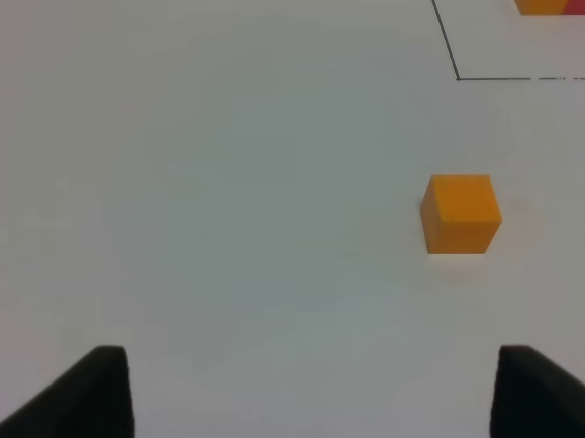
Pixel x=542, y=271 appears at a camera distance of forty centimetres.
Of pixel x=261, y=374 and pixel x=253, y=157, the one in front from the camera's view is pixel x=261, y=374.
The real-world distance between pixel x=487, y=83 and pixel x=534, y=177 is approximately ten centimetres.
The segment joining pixel x=542, y=271 and pixel x=166, y=179 has a length of twenty-six centimetres.
The distance between the lens and pixel x=166, y=179 is forty-three centimetres.
From the lens, pixel x=534, y=177 is about forty-five centimetres away.
